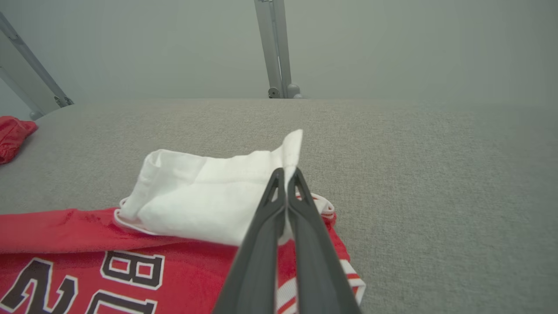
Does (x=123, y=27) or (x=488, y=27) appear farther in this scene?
(x=123, y=27)

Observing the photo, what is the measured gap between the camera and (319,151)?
0.249m

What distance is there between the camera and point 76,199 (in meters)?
0.243

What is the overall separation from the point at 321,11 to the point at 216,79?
381mm

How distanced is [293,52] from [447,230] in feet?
1.907

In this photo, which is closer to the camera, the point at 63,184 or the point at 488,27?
the point at 63,184

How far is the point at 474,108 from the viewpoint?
0.290 m

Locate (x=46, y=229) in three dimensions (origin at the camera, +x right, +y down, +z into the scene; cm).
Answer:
(-21.8, 6.8, 19.1)

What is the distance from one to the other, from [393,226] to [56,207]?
35.8 cm

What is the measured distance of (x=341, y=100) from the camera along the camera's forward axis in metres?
0.343

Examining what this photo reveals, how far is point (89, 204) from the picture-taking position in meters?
0.233

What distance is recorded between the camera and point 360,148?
24.6cm

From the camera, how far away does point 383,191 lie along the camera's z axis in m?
0.200

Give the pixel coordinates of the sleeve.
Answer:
(195, 196)

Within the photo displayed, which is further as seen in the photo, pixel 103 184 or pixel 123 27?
pixel 123 27

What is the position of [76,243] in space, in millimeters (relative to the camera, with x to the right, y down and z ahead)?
(-177, 76, 181)

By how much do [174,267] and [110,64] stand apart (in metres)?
0.909

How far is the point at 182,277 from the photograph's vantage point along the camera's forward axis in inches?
6.49
